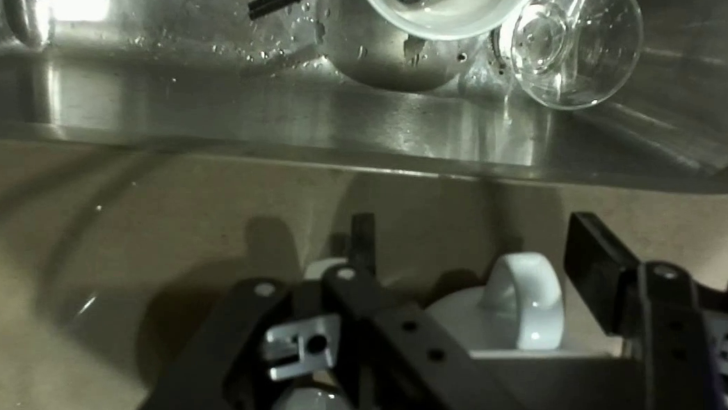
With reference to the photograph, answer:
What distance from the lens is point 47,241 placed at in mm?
194

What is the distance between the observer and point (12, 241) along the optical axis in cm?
19.3

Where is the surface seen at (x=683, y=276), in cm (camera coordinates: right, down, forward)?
(7.6, 1.7, 11.9)

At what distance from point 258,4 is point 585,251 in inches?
7.91

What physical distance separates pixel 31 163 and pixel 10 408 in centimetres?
11.0

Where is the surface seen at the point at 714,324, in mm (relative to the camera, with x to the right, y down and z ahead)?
(78, 27, 112)

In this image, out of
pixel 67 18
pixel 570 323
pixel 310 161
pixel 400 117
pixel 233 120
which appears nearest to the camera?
pixel 310 161

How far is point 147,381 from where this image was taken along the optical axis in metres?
0.217

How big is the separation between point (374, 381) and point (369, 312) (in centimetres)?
1.5

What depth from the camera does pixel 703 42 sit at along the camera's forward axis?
0.817 ft

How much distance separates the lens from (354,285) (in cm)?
11.9

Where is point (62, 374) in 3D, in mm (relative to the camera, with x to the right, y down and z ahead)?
(-123, 69, 215)

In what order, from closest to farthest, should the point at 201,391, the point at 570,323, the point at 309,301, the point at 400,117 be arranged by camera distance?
the point at 201,391 < the point at 309,301 < the point at 570,323 < the point at 400,117

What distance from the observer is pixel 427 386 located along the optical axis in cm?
7.9

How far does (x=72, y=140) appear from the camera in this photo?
0.182 metres

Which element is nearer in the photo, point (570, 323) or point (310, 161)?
point (310, 161)

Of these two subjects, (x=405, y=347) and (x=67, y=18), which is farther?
(x=67, y=18)

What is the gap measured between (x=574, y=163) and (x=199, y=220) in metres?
0.178

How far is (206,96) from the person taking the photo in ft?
0.950

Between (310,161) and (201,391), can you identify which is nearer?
(201,391)

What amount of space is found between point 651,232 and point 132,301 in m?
0.208

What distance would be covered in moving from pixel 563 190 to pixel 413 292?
0.072 m

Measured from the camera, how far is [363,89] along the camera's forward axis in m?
0.346
